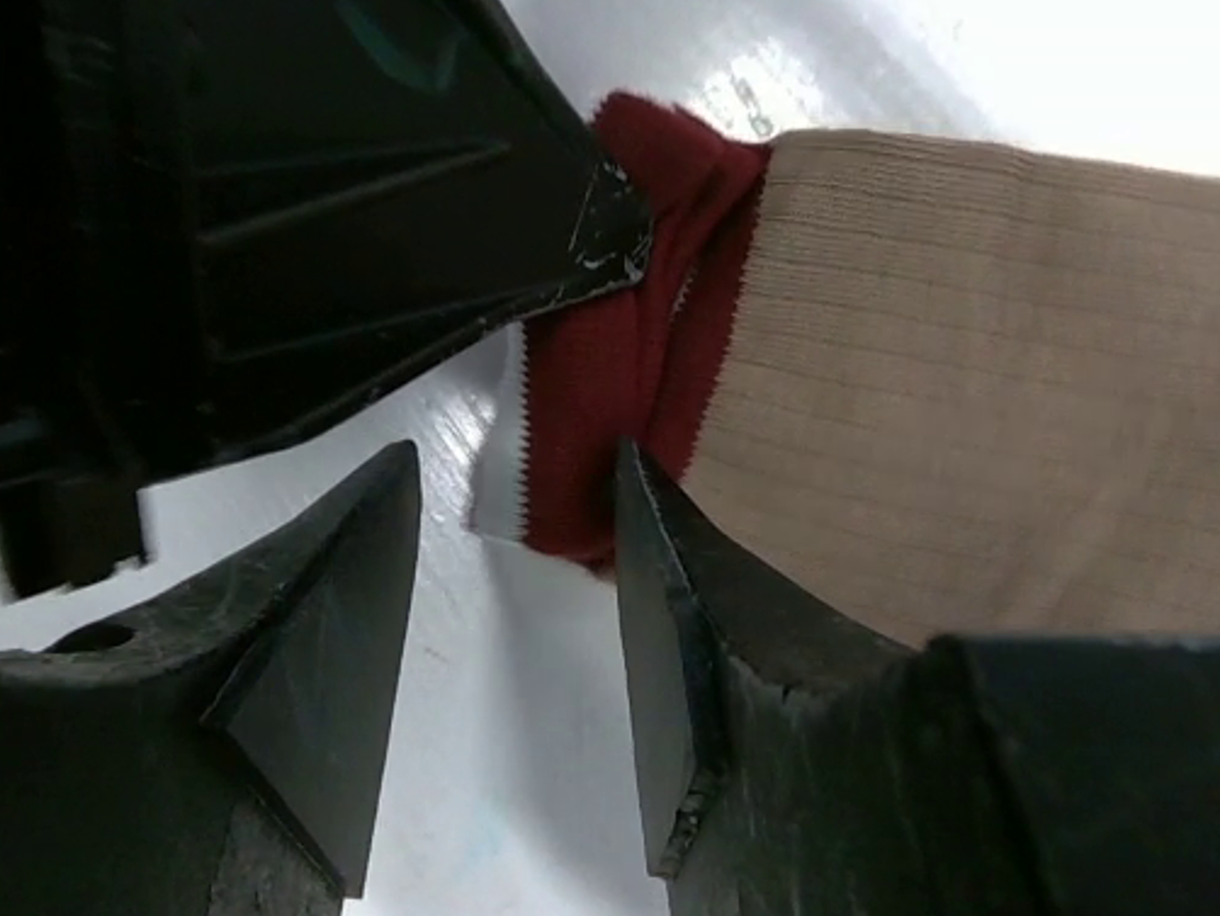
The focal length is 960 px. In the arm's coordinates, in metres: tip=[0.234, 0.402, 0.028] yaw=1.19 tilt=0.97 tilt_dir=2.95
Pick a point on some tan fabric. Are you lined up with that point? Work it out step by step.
Tan fabric: at (1009, 399)
Where the gripper would land, going straight down: (513, 470)
Offset right in the image ≈ 0.074 m
Offset up in the image ≈ 0.011 m
Image right, in the arm's axes = (cos(yaw), sin(yaw)) = (cos(1.19), sin(1.19)) = (0.372, 0.928)
Image up, in the arm's axes = (-sin(yaw), cos(yaw)) = (-0.928, 0.372)
Move = offset right × image right + offset up × image up = 0.074 × (0.372, 0.928) + 0.011 × (-0.928, 0.372) = (0.017, 0.073) m
Target = tip + move = (0.234, 0.402) + (0.017, 0.073) = (0.251, 0.475) m
Length of the move = √(0.017² + 0.073²) = 0.075 m
Lined up (within 0.02 m)? 0.075 ≥ 0.02, so no
